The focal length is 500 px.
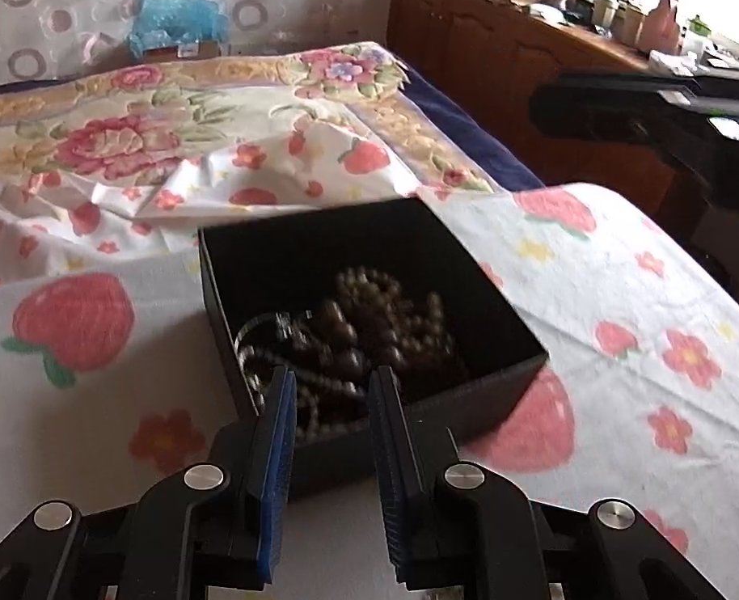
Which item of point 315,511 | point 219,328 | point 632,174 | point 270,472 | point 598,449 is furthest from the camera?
point 632,174

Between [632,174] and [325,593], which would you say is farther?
[632,174]

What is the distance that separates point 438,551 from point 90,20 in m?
2.066

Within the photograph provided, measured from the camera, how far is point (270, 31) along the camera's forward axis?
1830 mm

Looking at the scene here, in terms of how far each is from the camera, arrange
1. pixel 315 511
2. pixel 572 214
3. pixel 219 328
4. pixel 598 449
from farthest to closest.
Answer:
pixel 572 214
pixel 598 449
pixel 219 328
pixel 315 511

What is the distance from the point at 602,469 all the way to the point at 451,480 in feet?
0.666

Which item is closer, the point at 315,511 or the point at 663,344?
the point at 315,511

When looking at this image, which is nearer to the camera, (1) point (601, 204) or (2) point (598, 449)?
(2) point (598, 449)

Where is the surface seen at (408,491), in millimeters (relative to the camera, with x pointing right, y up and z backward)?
(7, -31, -77)

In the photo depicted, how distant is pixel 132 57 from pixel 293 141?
4.203ft

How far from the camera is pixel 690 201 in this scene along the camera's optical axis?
4.290 ft

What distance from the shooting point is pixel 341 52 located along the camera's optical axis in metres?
1.307

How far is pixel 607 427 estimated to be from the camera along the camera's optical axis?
0.255 meters

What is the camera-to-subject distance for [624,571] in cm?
5.6

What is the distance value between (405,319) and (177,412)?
127mm

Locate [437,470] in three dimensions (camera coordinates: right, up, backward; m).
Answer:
(0.012, -0.030, -0.083)

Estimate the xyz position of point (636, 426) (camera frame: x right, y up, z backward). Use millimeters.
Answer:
(157, -77, -256)

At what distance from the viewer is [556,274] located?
344mm

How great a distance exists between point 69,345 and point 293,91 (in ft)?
3.557

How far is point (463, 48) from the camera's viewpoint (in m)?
1.724

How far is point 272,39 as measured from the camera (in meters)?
1.859

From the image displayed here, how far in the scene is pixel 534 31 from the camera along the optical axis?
140.4 centimetres

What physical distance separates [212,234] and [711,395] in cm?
33.1
